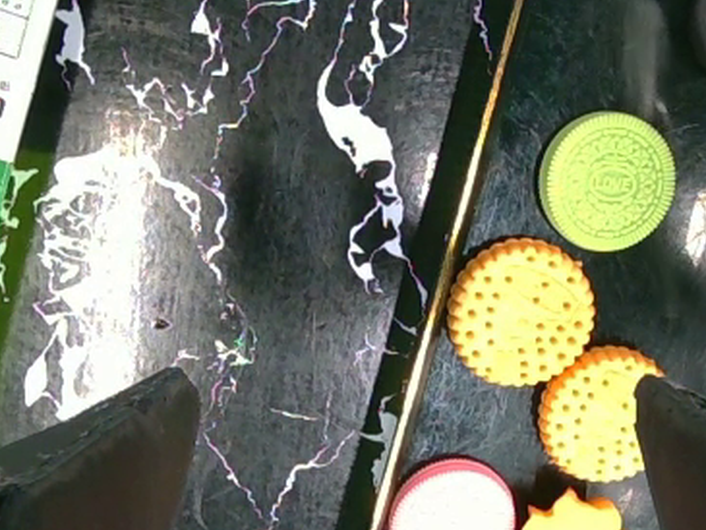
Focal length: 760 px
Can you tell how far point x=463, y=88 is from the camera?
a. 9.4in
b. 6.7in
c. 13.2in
a. 9.4in
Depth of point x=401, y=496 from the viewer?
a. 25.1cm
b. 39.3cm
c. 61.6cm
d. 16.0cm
a. 25.1cm
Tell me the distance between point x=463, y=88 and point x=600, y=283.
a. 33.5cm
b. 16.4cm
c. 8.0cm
c. 8.0cm
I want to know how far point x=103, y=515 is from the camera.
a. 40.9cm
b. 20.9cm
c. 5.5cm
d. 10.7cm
d. 10.7cm
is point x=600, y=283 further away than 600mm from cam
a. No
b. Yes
a. No
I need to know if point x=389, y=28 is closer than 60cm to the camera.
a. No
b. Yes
b. Yes
